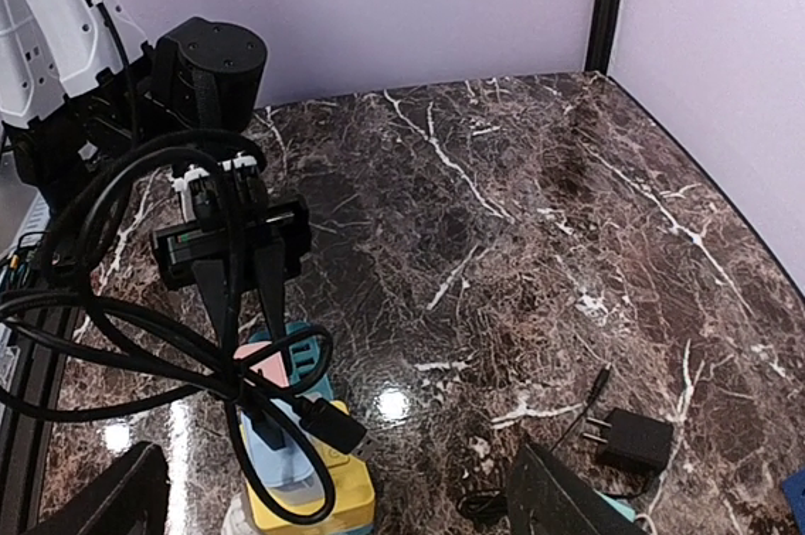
In which direction, right or left, would the plug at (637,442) travel across the frame if it were brought toward the middle? left
Which way would a fan aimed from the plug at the yellow socket block at (356,498) push the air, right or left as seen by the camera? left
